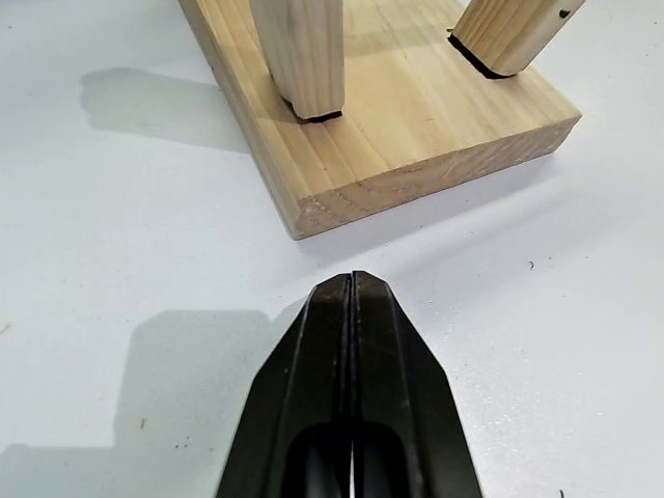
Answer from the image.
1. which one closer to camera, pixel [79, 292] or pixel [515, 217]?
pixel [79, 292]
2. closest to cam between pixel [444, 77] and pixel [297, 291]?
pixel [297, 291]
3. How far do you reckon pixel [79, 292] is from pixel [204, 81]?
4.7 inches
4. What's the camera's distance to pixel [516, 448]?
4.1 inches
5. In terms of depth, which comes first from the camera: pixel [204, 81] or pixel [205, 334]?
pixel [205, 334]
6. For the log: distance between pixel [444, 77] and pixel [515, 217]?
2.9 inches
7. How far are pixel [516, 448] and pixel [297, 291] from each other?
3.6 inches
